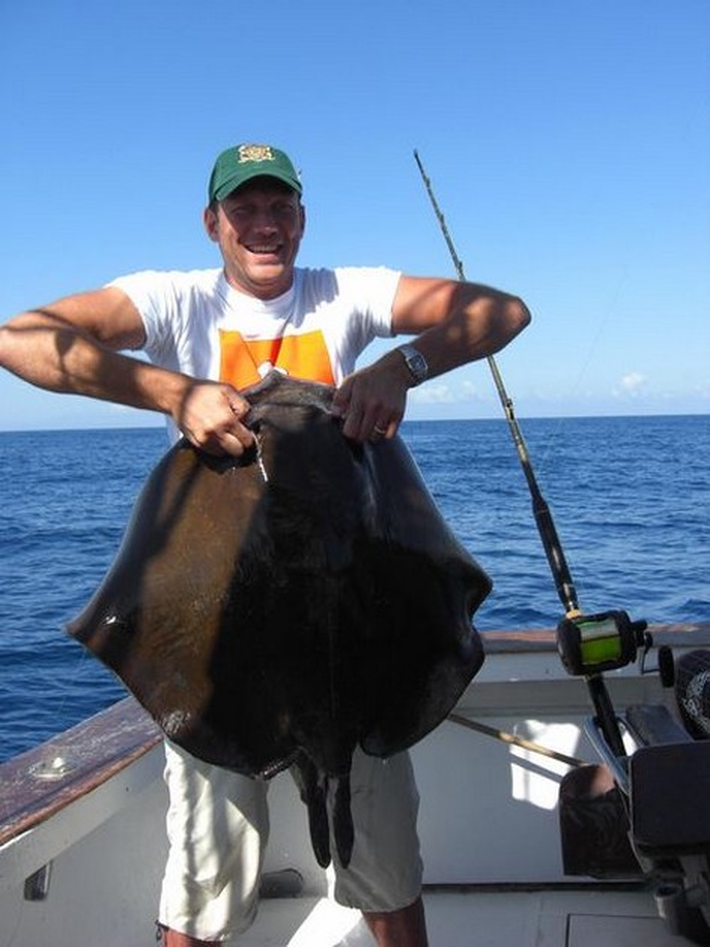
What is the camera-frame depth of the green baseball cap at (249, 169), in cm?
189.0
